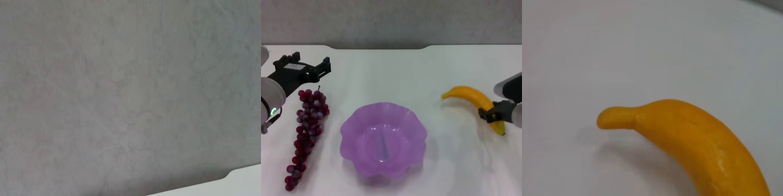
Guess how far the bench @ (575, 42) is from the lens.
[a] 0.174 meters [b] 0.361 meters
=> [b] 0.361 meters
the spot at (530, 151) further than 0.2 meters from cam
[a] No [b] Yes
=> [b] Yes
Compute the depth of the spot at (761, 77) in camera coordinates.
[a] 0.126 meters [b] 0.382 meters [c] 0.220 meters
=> [b] 0.382 meters
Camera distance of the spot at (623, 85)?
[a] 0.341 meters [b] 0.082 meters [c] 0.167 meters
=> [a] 0.341 meters
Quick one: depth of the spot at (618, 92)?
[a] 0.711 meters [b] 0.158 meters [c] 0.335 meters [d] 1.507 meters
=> [c] 0.335 meters
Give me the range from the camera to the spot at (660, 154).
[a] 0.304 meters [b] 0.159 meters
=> [a] 0.304 meters
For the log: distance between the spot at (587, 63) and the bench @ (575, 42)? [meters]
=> 0.030 meters
